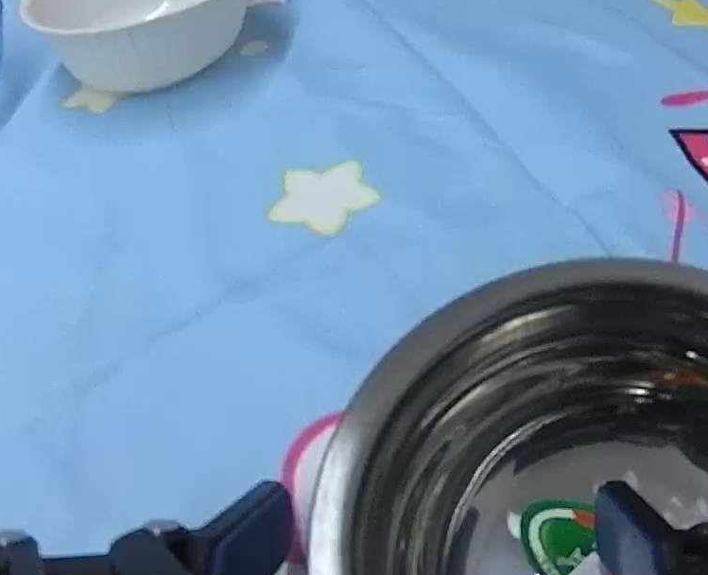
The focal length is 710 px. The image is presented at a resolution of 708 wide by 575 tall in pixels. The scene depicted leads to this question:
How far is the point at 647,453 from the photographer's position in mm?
160

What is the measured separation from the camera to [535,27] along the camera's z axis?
12.91 inches

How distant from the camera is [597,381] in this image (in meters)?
0.158

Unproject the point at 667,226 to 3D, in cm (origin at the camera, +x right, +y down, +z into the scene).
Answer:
(11.2, -2.3, 23.5)

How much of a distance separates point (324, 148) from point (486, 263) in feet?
0.273

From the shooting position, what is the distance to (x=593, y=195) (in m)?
0.247

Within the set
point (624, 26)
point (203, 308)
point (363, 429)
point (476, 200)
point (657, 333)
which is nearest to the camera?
point (363, 429)

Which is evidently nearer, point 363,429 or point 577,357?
point 363,429

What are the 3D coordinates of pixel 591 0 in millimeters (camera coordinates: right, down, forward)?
(126, -161, 352)

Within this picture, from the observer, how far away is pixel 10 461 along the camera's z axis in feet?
0.616

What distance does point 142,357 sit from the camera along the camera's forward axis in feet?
0.688

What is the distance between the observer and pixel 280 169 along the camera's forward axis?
0.263m

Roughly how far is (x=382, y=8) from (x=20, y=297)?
0.225 metres

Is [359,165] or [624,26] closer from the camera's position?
[359,165]

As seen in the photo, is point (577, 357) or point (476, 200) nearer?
point (577, 357)

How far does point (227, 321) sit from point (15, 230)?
103 mm

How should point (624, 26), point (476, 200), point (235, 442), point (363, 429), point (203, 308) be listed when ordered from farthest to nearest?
1. point (624, 26)
2. point (476, 200)
3. point (203, 308)
4. point (235, 442)
5. point (363, 429)

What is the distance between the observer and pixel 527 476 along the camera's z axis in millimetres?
158

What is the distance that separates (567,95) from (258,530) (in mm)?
234

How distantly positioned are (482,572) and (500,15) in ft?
0.922

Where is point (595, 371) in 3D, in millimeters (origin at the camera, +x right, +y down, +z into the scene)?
(56, 19, 157)

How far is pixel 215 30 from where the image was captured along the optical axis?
283 millimetres

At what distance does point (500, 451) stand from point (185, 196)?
15.6cm
